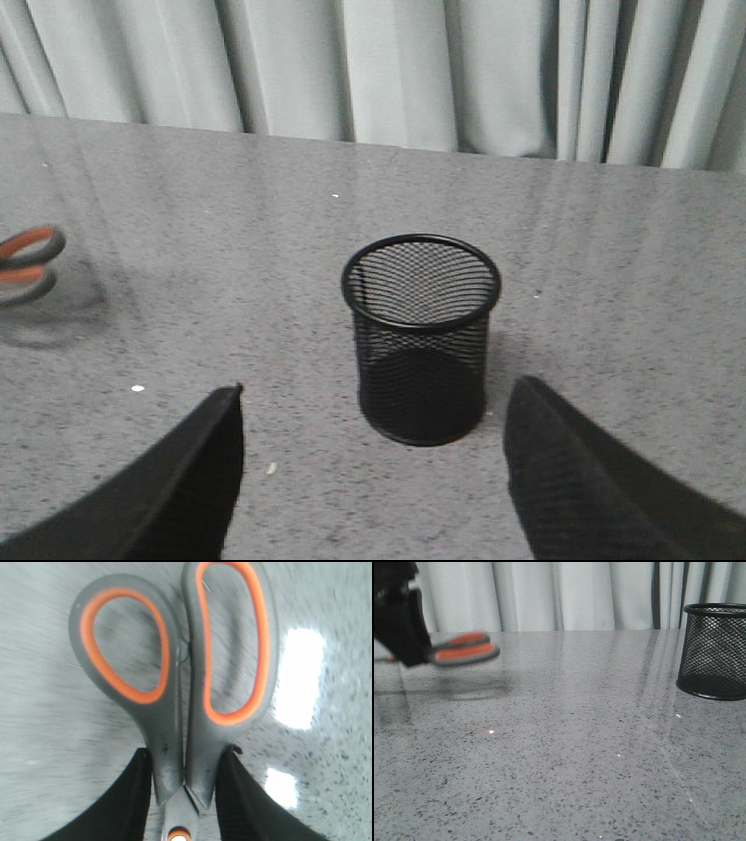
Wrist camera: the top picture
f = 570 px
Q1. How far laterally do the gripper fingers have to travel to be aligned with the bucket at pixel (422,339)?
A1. 2.5 cm right

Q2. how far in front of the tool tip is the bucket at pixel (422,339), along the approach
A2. 16.6 cm

